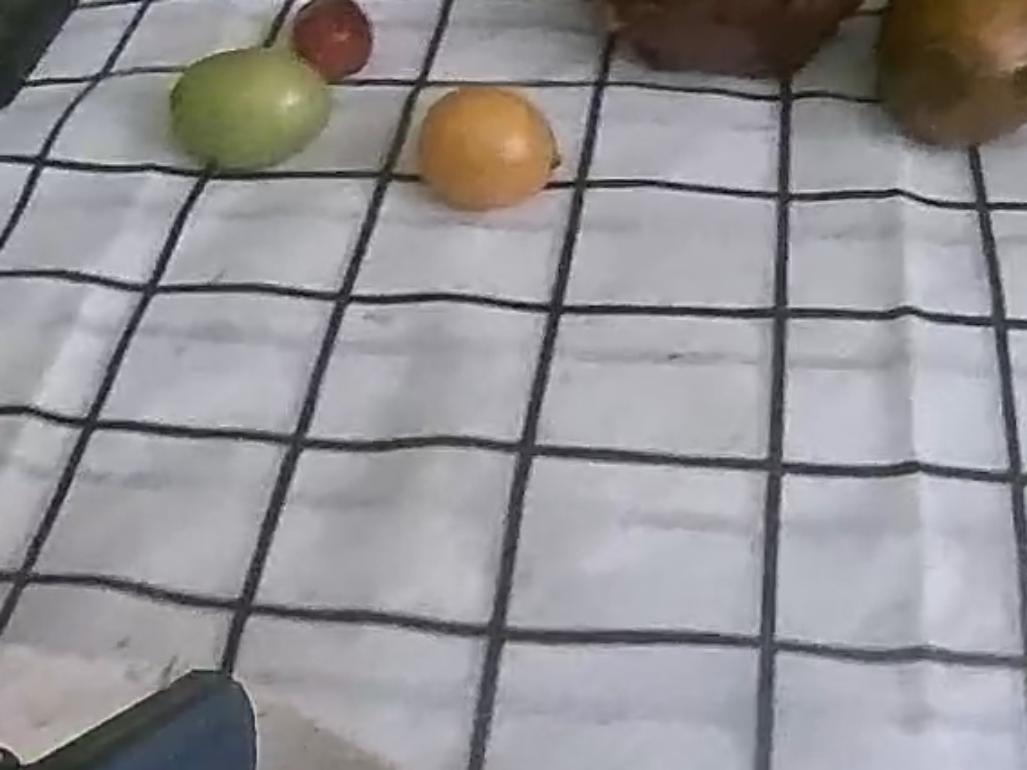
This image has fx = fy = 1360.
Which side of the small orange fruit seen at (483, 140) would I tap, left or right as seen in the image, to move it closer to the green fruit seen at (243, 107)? right
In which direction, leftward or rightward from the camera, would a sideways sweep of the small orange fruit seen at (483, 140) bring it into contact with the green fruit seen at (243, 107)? leftward
